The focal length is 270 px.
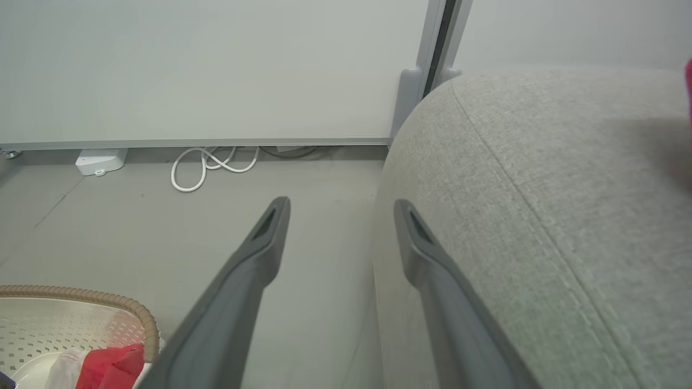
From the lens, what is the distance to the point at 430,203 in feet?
0.570

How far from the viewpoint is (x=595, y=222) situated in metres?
0.101

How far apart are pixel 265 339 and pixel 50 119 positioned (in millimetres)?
644

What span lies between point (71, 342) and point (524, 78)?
57.9 cm

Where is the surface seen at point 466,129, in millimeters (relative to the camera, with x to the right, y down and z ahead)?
(83, -43, 176)

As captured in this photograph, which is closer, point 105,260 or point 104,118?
point 105,260

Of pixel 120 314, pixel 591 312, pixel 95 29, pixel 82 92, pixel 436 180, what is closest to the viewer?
pixel 591 312

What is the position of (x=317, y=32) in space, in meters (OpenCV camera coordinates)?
(-0.046, -0.274, 0.446)

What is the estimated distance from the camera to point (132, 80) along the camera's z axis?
1.587 feet

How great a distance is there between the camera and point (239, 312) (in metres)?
0.065

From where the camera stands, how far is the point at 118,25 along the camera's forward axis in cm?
41.8

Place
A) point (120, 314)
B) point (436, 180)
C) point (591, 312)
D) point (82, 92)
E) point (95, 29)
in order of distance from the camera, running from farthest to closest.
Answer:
point (82, 92), point (95, 29), point (120, 314), point (436, 180), point (591, 312)

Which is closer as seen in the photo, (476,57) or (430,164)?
(430,164)

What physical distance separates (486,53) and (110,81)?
2.336 ft

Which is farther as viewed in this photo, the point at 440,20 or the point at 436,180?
the point at 440,20

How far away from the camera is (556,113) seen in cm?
15.2

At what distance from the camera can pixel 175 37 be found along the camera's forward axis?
1.435ft

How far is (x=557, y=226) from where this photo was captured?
0.108m

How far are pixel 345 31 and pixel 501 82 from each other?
33.7 cm

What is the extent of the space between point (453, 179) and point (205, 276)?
439mm

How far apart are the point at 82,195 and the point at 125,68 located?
0.308 metres

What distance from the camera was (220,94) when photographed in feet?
1.689

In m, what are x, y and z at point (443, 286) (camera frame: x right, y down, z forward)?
(0.026, 0.024, 0.068)
